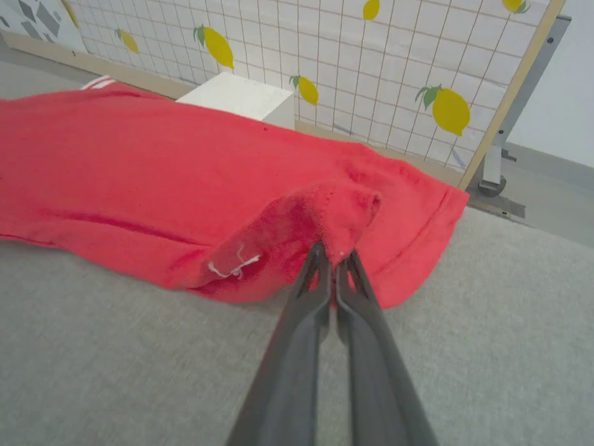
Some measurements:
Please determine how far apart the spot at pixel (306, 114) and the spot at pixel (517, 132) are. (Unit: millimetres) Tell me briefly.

The spot at pixel (306, 114) and the spot at pixel (517, 132) are 541 millimetres apart.

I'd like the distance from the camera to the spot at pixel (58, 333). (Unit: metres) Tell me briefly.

The camera sees the spot at pixel (58, 333) at a depth of 0.169 metres.

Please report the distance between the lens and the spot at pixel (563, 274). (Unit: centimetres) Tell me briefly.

The z-distance from the camera to the spot at pixel (563, 274) is 20.3 centimetres.

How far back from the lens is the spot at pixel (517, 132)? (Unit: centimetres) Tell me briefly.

The z-distance from the camera to the spot at pixel (517, 132) is 74.9 centimetres.

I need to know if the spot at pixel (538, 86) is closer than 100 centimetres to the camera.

yes

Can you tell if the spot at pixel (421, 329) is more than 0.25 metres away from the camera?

no

